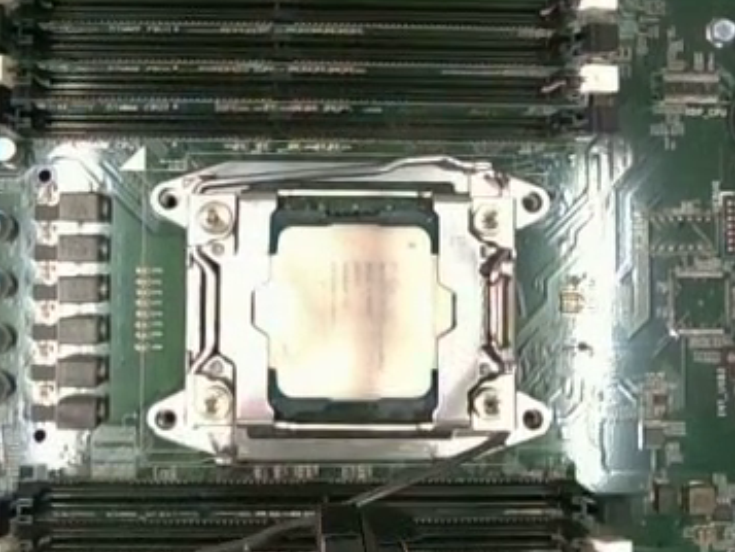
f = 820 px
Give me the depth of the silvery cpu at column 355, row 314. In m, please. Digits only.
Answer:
0.204
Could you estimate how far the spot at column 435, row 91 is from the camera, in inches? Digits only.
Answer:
8.3
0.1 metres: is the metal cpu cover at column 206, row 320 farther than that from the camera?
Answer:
Yes.
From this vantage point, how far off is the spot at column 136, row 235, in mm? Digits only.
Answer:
206
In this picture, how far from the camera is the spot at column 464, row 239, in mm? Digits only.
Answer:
208
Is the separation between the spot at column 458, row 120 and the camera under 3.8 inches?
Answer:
No.
